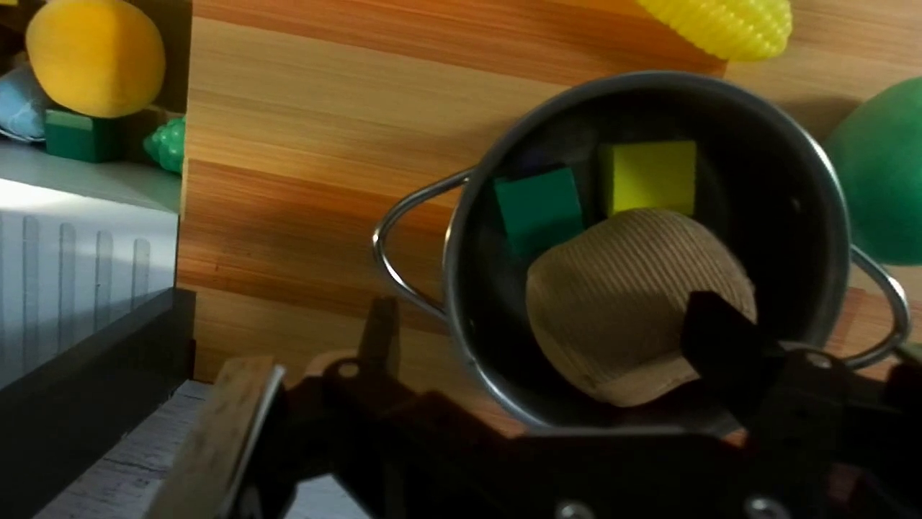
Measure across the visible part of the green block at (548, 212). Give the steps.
Real size ≈ 2.9 cm
Endpoints: (502, 224), (579, 205)
Apparent size = sqrt((579 - 502)^2 + (224 - 205)^2) = 79 px
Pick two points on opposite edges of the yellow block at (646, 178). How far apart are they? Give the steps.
Real size ≈ 3.2 cm
Endpoints: (608, 179), (695, 178)
Apparent size = sqrt((695 - 608)^2 + (179 - 178)^2) = 87 px
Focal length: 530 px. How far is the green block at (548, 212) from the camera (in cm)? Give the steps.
Distance = focal length * real size / apparent size = 530 * 2.9 / 79 = 19.5 cm
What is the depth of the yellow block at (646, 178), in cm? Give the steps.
Distance = focal length * real size / apparent size = 530 * 3.2 / 87 = 19.5 cm
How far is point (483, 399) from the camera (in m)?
0.285
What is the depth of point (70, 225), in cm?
26.1
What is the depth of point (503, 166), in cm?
20.7
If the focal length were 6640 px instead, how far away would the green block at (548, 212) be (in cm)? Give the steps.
Distance = focal length * real size / apparent size = 6640 * 2.9 / 79 = 243.7 cm
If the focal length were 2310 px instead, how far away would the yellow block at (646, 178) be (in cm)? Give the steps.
Distance = focal length * real size / apparent size = 2310 * 3.2 / 87 = 85.0 cm
